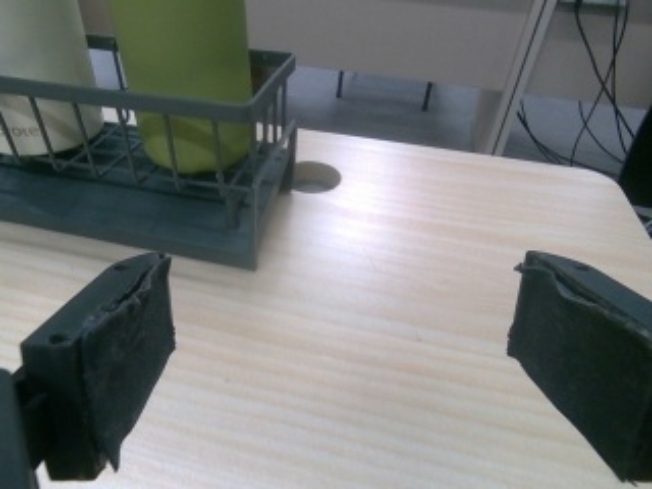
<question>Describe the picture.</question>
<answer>Two dark gripper fingers are over a pale wooden table, with a dark wire rack holding a green and a cream container at the upper left.</answer>
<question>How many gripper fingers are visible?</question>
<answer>There are two gripper fingers.</answer>
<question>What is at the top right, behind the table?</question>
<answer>Black cables</answer>
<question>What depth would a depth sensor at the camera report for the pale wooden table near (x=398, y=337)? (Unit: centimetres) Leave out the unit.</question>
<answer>23.9</answer>
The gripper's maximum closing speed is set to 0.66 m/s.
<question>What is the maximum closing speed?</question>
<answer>0.66 m/s</answer>
